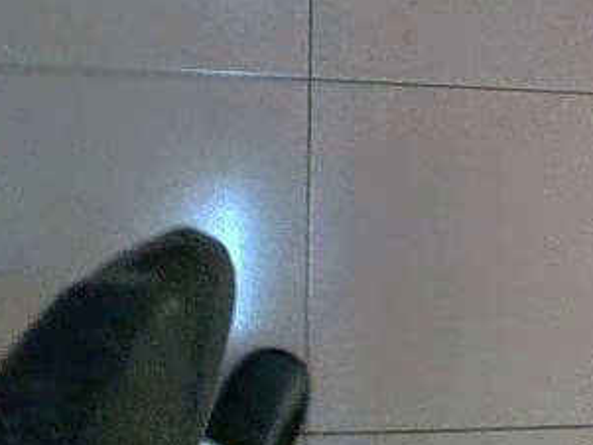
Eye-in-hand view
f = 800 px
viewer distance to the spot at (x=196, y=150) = 67 centimetres
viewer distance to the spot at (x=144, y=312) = 8 centimetres
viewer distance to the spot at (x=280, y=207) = 67 centimetres
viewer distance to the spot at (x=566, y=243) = 68 centimetres
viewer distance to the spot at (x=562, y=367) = 67 centimetres
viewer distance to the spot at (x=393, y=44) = 68 centimetres
